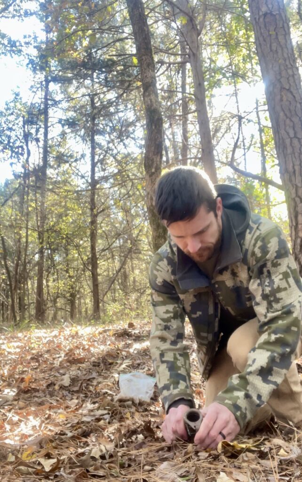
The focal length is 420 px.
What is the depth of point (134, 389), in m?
3.481
